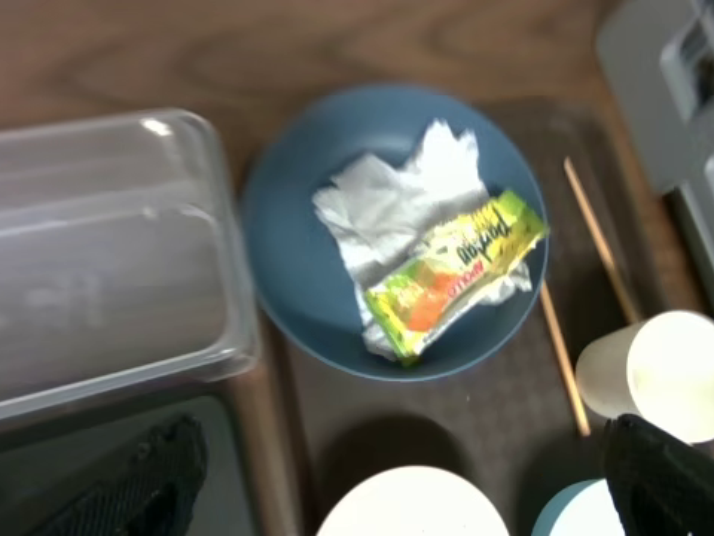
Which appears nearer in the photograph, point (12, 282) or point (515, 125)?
point (12, 282)

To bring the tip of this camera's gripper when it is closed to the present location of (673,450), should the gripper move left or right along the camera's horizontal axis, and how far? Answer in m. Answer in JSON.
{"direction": "right", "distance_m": 0.041}

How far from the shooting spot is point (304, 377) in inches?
13.09

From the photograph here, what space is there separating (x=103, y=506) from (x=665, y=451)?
0.085 meters

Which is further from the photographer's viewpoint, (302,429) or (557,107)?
(557,107)

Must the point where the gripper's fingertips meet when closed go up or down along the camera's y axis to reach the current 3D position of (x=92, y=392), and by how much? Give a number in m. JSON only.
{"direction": "down", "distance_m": 0.022}

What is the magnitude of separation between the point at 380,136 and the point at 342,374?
175 mm

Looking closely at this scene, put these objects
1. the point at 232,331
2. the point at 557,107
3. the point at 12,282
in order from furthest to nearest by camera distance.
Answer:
the point at 557,107, the point at 12,282, the point at 232,331

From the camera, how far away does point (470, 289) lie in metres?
0.318

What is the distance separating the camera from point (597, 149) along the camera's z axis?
0.392 metres

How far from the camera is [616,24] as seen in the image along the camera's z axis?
0.390m

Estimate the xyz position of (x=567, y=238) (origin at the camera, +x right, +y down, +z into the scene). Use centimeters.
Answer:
(16.8, -2.3, 37.0)

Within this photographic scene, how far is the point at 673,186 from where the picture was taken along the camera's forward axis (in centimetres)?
36.5

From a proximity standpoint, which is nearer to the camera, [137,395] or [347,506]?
[347,506]

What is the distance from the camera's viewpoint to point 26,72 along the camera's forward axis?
0.376 metres

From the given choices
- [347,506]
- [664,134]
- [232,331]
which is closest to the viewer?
[232,331]

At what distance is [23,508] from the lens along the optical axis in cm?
6.6

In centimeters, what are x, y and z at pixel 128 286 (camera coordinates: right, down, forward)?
(-15.0, 1.2, 33.5)

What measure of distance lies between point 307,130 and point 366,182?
54 mm

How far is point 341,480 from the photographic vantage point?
1.044ft

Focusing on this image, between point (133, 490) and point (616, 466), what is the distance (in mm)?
83

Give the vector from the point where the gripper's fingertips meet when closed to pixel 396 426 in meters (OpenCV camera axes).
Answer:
(0.019, 0.074, 0.234)

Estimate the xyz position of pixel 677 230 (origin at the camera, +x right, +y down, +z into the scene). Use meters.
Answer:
(0.269, -0.032, 0.379)

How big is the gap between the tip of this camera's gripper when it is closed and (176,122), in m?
0.223

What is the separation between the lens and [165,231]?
34.6 cm

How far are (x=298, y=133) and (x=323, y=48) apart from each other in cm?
10.9

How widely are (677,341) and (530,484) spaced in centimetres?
13.9
